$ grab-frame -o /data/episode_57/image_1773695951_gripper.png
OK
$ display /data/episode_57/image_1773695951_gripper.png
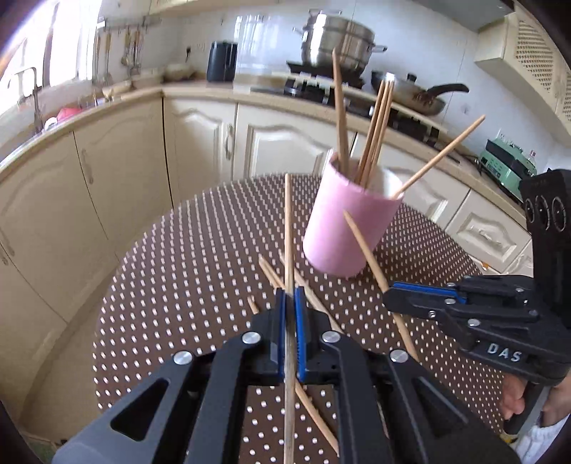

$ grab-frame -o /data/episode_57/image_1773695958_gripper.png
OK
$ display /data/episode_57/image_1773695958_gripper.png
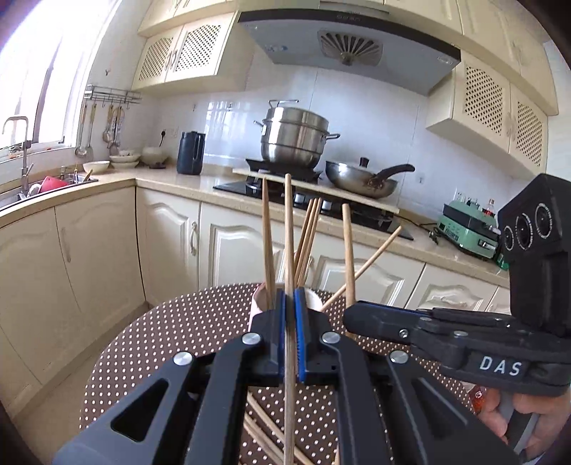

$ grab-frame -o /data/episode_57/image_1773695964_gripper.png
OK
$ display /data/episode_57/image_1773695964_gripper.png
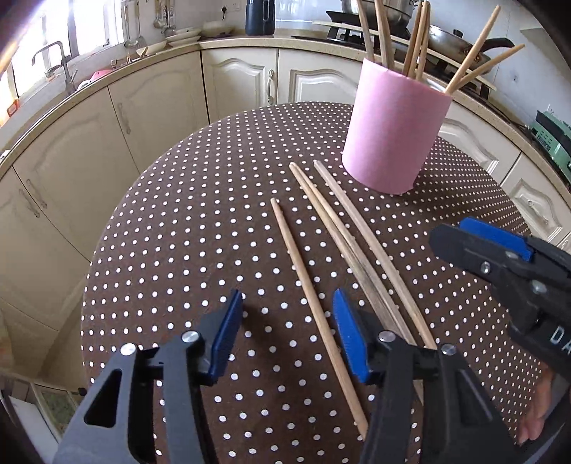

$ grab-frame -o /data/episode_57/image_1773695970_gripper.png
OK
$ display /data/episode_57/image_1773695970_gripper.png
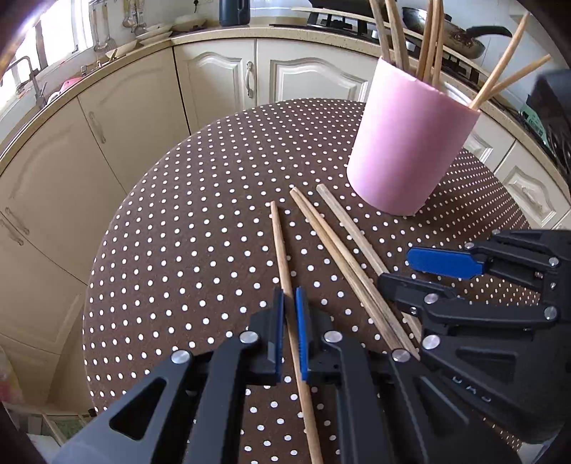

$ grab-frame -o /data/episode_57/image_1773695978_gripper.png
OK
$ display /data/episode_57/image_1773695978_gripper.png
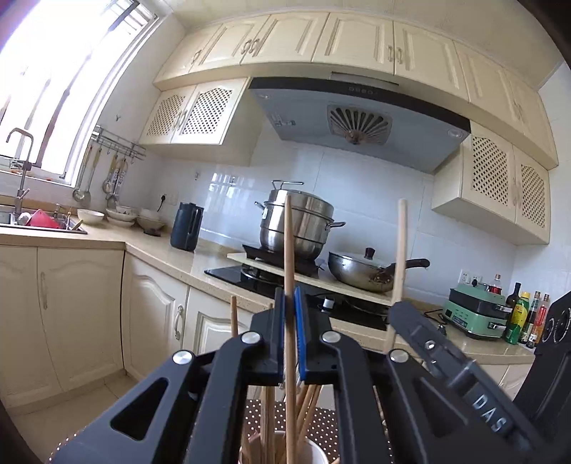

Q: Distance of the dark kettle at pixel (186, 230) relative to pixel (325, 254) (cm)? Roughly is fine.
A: 71
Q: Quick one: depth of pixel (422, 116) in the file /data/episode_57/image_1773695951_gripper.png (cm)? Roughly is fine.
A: 55
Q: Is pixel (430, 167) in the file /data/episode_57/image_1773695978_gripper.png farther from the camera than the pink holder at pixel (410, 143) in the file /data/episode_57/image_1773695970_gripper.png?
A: yes
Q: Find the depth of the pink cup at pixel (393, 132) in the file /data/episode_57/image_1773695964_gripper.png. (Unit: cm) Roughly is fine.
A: 14
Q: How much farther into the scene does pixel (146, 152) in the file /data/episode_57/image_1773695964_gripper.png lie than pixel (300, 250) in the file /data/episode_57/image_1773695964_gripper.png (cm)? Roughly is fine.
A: 57
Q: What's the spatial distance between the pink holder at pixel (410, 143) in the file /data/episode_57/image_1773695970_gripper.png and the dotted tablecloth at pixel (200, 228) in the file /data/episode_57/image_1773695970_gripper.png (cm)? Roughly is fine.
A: 16
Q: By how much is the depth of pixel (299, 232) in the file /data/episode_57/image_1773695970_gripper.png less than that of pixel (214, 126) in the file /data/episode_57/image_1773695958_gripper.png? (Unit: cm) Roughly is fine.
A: 108
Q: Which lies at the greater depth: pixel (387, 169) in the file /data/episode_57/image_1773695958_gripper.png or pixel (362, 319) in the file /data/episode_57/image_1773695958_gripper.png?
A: pixel (387, 169) in the file /data/episode_57/image_1773695958_gripper.png
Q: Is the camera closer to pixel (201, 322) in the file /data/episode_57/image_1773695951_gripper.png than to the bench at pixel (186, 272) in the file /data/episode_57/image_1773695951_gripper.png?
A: yes
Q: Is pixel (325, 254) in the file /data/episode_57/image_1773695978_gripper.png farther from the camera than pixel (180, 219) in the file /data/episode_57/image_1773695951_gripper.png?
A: yes
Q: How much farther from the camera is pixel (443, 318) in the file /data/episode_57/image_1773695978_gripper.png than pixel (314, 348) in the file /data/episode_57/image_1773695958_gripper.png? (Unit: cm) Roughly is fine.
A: 71
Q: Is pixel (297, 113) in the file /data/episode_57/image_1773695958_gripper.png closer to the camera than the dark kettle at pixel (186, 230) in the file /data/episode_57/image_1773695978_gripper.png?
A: yes
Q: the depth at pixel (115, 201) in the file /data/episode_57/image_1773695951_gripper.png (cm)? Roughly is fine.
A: 70
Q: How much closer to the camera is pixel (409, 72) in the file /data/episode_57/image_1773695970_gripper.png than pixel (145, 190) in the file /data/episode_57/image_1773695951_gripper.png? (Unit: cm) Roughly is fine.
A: 74
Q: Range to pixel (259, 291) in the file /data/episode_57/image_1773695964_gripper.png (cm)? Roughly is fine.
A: 13
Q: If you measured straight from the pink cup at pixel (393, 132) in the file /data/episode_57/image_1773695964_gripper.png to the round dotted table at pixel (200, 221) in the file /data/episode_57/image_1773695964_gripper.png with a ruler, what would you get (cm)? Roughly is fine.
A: 17
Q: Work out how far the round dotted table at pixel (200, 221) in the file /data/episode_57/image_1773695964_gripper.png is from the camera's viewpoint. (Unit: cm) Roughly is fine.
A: 16
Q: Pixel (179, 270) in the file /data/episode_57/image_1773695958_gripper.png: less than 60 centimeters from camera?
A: no
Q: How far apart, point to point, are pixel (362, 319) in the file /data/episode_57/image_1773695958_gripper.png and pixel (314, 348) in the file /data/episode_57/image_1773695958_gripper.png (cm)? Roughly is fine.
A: 5
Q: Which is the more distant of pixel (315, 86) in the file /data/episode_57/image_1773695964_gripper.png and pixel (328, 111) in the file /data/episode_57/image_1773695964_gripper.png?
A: pixel (315, 86) in the file /data/episode_57/image_1773695964_gripper.png
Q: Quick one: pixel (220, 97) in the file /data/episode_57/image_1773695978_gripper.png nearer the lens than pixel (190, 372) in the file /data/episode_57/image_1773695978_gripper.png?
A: no
